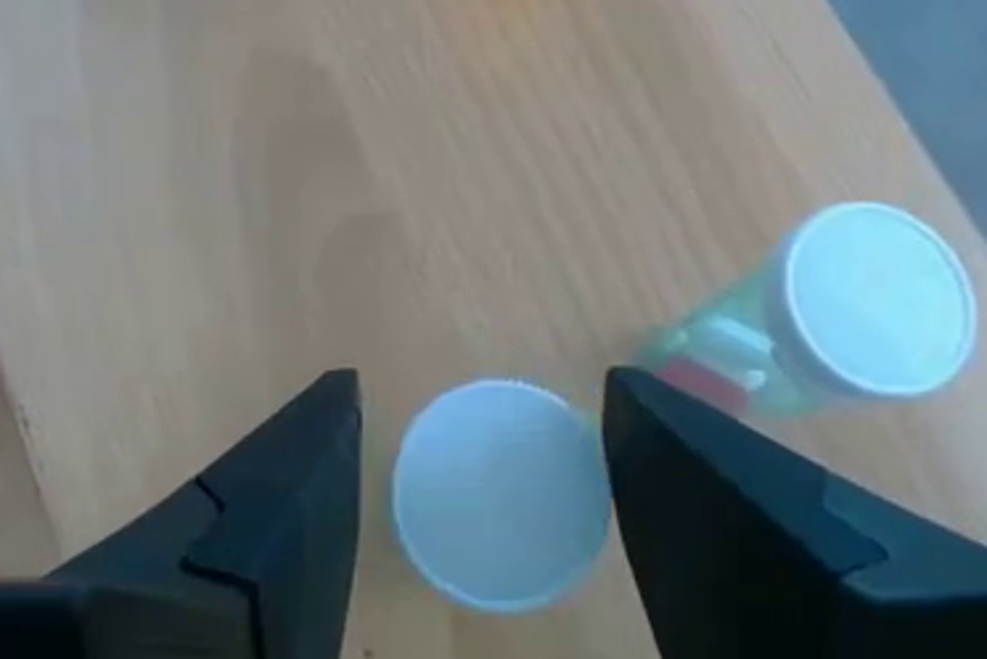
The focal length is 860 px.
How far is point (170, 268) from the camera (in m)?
0.165
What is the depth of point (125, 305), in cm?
16.2
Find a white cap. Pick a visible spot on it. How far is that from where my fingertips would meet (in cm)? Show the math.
Where the fingertips would meet: pixel (498, 399), depth ≈ 10.9 cm
White cap: pixel (501, 490), depth ≈ 9.7 cm
Ahead = object depth − fingertip depth = 9.7 − 10.9 = -1.2 cm
Right of the fingertips ≈ -0.1 cm
Down from the fingertips ≈ 0.8 cm
Straight-line distance = √(ahead² + right² + down²) = √((-1.2)² + (-0.1)² + 0.8²) = 1.4 cm
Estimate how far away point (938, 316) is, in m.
0.110
